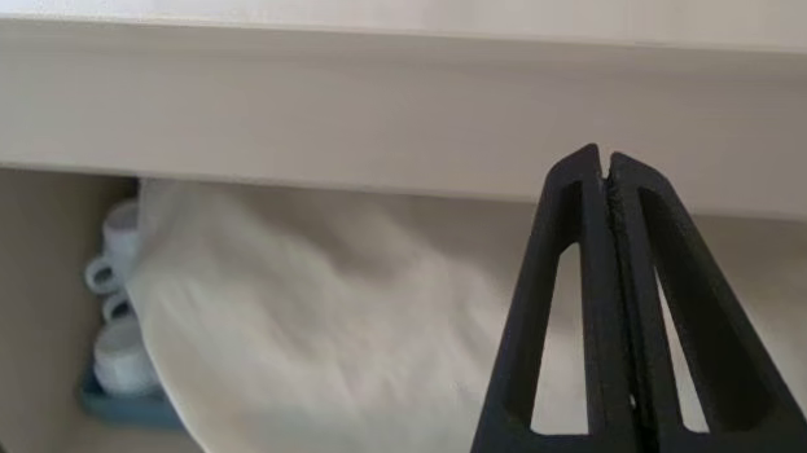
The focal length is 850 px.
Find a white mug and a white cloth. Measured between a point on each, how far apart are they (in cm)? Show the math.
White mug: pixel (108, 271), depth ≈ 86.7 cm
White cloth: pixel (320, 297), depth ≈ 76.1 cm
Difference in the image plane ≈ 24.5 cm
Depth difference = 86.7 - 76.1 = 10.6 cm
Straight-line distance = √(difference in the image plane² + depth difference²) = √(24.5² + 10.6²) = 26.7 cm
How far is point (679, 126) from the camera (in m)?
0.436
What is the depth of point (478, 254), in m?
0.721
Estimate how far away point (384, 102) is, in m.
0.456
